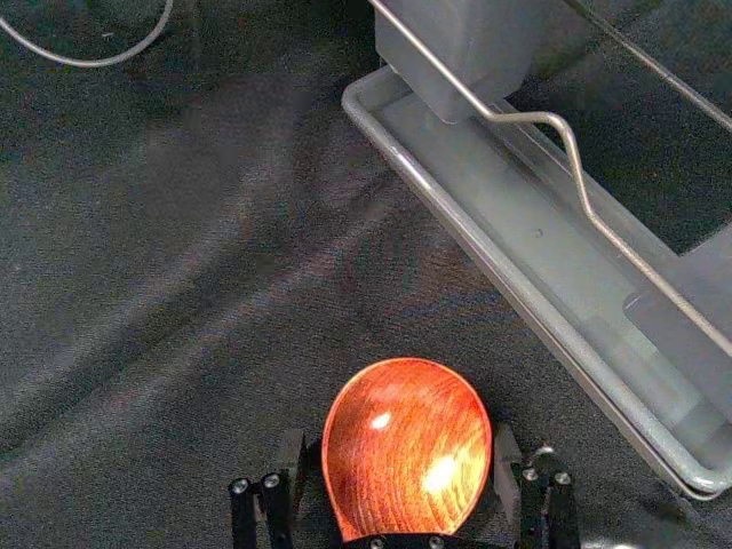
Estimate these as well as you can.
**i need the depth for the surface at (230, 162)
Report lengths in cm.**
24.7 centimeters.

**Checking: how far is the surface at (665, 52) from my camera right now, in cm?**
28.8 centimeters.

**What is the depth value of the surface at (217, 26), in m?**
0.284 meters.

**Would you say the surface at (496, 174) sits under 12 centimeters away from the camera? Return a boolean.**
False

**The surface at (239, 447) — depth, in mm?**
187 millimeters.

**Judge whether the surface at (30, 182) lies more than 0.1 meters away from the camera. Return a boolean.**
True

